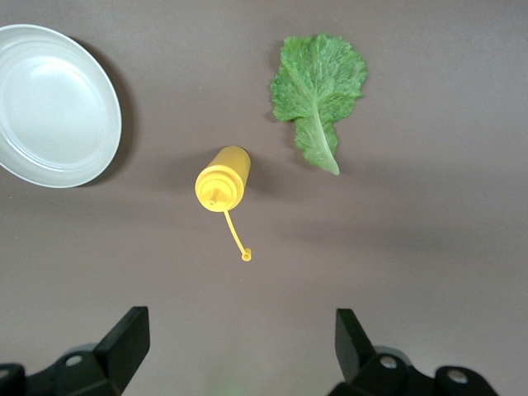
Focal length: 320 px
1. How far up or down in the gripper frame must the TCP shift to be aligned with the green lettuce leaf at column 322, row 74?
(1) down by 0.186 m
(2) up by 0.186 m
(2) up by 0.186 m
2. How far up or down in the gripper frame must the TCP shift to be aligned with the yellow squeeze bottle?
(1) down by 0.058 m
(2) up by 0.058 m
(2) up by 0.058 m
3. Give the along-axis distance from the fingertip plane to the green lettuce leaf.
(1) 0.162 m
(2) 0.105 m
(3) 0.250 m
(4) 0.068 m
(3) 0.250 m
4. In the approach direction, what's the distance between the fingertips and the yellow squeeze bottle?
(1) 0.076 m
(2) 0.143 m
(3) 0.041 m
(2) 0.143 m
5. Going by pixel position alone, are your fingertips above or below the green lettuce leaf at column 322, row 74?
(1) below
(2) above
(1) below
